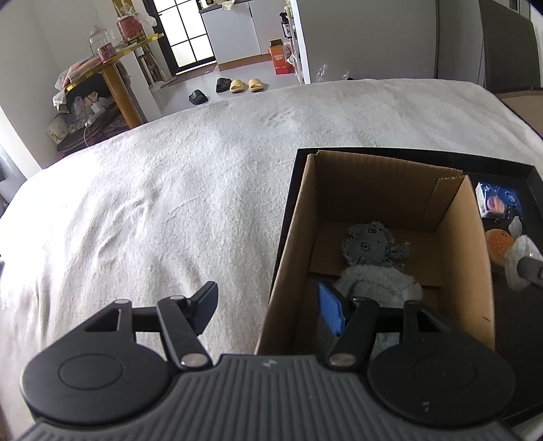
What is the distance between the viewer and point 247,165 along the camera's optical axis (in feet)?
1.292

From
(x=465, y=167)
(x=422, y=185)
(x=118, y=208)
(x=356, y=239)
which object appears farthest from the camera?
(x=118, y=208)

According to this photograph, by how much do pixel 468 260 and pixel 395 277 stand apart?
0.225 feet

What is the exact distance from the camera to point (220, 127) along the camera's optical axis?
0.512 metres

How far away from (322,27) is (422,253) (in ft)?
4.634

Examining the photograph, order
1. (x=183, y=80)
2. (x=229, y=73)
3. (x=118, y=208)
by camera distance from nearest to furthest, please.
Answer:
(x=118, y=208) < (x=229, y=73) < (x=183, y=80)

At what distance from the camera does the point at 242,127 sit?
491mm

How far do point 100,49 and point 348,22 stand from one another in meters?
1.248

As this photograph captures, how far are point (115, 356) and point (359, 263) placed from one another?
0.670 feet

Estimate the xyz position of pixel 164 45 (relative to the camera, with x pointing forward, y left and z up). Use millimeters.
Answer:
(2274, 1255, 2161)

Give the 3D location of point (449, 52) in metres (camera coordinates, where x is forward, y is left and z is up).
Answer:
(0.949, -1.106, 1.057)

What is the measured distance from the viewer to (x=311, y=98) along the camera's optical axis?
51.2 centimetres

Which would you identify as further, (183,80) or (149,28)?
(183,80)

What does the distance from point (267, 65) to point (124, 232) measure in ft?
7.454

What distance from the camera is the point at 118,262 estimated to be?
32.8 cm

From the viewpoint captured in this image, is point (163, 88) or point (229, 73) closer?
point (229, 73)

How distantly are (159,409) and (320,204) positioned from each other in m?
0.233

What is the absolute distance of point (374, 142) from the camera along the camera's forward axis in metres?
0.377

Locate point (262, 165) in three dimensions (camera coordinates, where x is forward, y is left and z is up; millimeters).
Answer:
(389, 10, 94)

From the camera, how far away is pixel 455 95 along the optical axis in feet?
1.418

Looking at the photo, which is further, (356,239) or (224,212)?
(224,212)

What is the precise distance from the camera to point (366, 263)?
0.215 meters

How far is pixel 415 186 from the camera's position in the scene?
201mm
